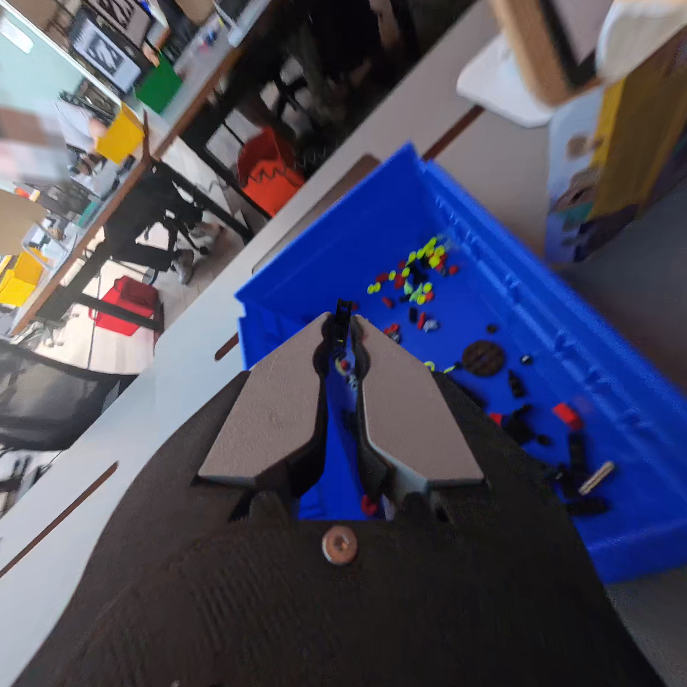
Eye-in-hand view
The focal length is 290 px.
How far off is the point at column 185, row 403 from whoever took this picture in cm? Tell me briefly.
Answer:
Roughly 45.6 cm.
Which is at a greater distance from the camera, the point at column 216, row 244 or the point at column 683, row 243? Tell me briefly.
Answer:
Farther: the point at column 216, row 244
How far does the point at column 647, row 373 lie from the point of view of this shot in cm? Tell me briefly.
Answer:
Roughly 11.6 cm from the viewpoint.
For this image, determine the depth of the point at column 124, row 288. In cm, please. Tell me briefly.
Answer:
Somewhere near 230.9 cm.
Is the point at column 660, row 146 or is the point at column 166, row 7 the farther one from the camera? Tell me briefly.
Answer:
The farther one is the point at column 166, row 7.
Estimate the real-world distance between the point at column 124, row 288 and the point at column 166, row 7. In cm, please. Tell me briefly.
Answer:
Estimated: 176.7 cm.
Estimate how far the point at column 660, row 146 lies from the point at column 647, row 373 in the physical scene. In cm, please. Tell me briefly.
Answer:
Around 14.9 cm.
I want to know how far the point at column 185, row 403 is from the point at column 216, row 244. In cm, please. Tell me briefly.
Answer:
215.3 cm
